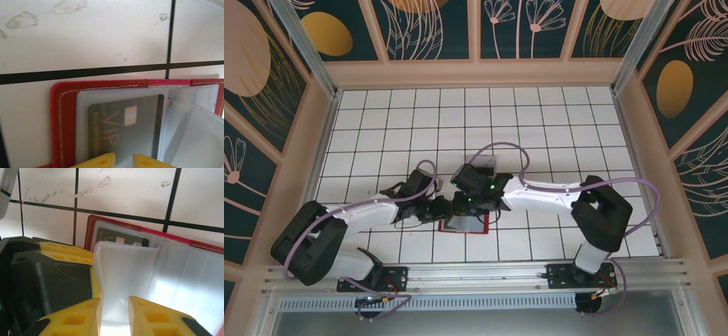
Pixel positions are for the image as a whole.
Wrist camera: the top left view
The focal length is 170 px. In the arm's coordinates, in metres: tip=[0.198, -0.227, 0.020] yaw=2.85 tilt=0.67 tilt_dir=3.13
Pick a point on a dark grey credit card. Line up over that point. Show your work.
Dark grey credit card: pixel (122, 125)
Where the gripper would land: (117, 155)
Error right in the picture ≈ 0.003 m
Error up in the picture ≈ 0.020 m
Picture right, in the arm's axes = (cos(yaw), sin(yaw)) = (cos(2.85), sin(2.85)) = (-0.958, 0.287)
Picture up, in the arm's axes = (-sin(yaw), cos(yaw)) = (-0.287, -0.958)
Move = error right × picture right + error up × picture up = 0.003 × (-0.958, 0.287) + 0.020 × (-0.287, -0.958) = (-0.009, -0.018) m
Target = tip + move = (0.198, -0.227) + (-0.009, -0.018) = (0.189, -0.245) m
Length of the move = √((-0.009)² + (-0.018)²) = 0.02012 m
Lined up already (within 0.02 m)? 0.02012 ≥ 0.02, so no
